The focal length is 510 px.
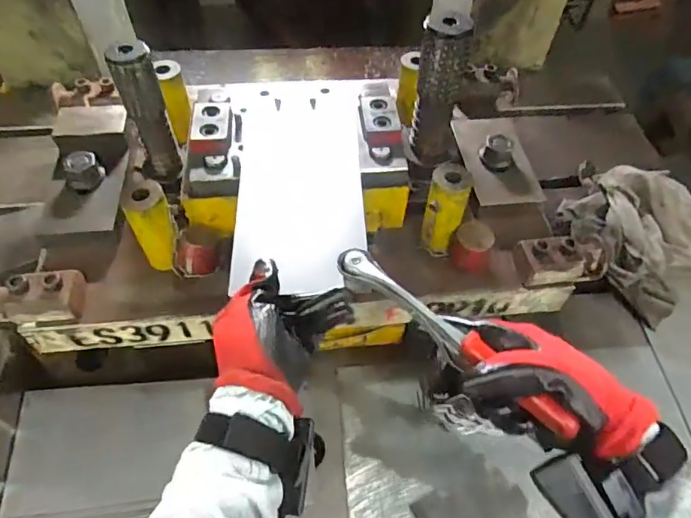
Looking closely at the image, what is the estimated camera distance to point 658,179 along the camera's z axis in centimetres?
73.4

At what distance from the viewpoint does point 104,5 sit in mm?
1013

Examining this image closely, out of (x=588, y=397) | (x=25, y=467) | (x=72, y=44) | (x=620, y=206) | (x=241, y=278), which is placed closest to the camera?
(x=588, y=397)

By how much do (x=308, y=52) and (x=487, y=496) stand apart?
1.272m

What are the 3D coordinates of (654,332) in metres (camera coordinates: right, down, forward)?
(0.406, 0.096, 0.656)

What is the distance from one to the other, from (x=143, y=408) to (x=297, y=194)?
275 mm

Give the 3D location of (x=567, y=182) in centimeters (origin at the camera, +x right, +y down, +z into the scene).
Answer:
(37.3, -12.8, 85.0)

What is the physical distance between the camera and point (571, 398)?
322 mm

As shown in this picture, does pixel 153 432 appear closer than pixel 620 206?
Yes

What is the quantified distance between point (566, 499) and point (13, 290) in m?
0.495

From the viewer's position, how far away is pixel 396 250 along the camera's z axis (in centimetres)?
58.3

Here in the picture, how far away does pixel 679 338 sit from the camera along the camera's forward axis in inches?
25.77

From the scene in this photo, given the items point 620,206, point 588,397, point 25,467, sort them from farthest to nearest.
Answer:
point 620,206 > point 25,467 > point 588,397

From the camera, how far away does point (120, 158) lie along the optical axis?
62.1 centimetres

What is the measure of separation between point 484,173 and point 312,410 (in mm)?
352

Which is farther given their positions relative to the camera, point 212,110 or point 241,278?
point 212,110

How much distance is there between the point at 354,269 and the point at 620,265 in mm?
480

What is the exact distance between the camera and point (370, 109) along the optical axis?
1.866ft

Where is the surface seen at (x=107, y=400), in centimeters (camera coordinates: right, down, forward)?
(-24.3, 14.5, 52.3)

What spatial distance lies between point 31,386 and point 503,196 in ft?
1.891

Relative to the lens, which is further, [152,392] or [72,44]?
[72,44]

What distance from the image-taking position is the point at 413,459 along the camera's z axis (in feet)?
1.860

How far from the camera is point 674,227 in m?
0.732
